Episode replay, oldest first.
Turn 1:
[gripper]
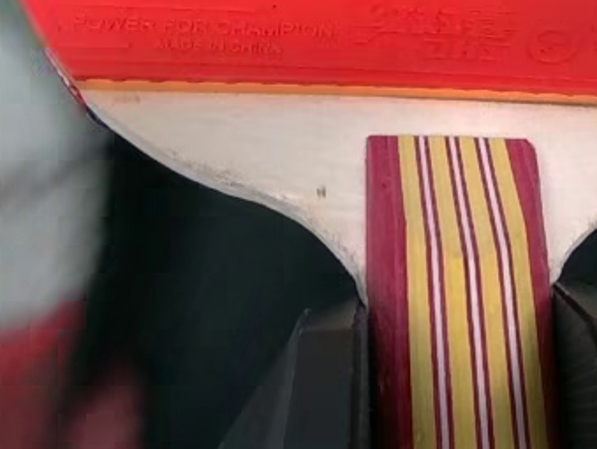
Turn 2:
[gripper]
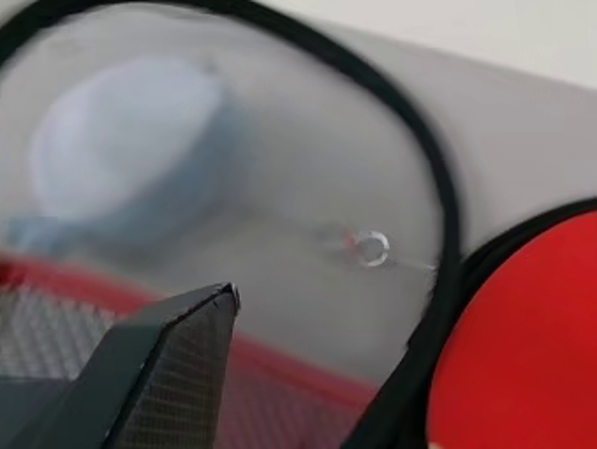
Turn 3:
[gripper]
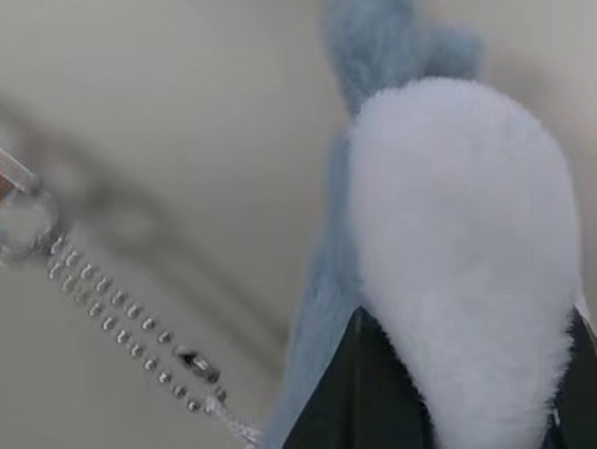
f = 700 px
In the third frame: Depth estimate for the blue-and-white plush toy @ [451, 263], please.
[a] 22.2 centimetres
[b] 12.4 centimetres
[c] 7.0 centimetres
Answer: c
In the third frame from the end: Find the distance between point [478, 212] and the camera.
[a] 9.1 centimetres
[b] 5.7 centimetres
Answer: a
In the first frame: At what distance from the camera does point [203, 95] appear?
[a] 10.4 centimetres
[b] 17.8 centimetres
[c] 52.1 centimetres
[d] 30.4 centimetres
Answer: a
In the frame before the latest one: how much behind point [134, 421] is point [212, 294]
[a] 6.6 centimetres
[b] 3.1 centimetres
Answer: b
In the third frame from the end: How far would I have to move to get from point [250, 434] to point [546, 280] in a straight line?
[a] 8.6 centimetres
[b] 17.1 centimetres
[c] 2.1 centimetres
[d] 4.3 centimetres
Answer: d
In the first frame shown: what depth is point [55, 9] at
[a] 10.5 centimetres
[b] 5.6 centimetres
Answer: a
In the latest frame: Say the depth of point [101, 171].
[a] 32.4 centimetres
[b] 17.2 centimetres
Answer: b
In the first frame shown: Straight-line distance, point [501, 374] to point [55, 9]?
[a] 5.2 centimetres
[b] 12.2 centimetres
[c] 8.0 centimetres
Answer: c
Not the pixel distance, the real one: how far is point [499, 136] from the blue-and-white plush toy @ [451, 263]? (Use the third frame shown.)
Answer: 1.7 centimetres
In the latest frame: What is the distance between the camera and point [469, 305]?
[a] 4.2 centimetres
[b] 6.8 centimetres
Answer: b
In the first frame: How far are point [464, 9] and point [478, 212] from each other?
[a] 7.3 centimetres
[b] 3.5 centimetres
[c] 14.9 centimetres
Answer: b
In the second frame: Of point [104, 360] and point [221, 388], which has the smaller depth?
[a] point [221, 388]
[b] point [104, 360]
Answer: b
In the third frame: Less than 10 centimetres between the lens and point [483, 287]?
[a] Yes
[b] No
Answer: a
